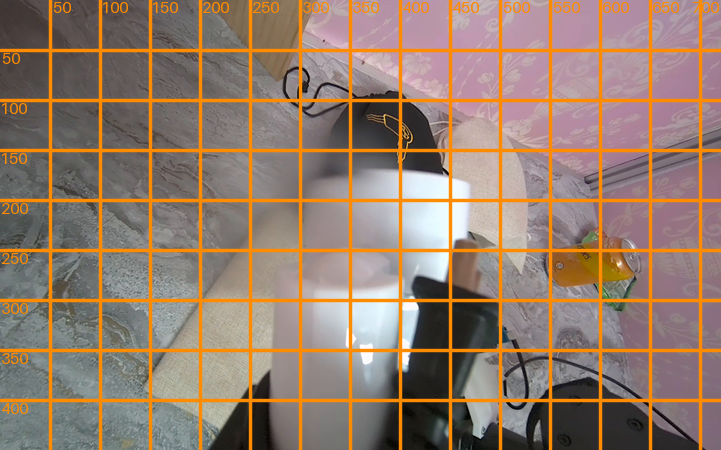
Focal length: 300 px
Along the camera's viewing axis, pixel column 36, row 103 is 24.4 cm out.
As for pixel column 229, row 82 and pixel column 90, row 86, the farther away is pixel column 229, row 82.
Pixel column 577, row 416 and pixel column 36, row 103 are 48.1 cm apart.
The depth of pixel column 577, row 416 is 19.9 cm.
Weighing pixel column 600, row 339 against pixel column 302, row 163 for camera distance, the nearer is pixel column 302, row 163.
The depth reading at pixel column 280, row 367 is 6.4 cm.
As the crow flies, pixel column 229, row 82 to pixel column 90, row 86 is 13.8 cm.
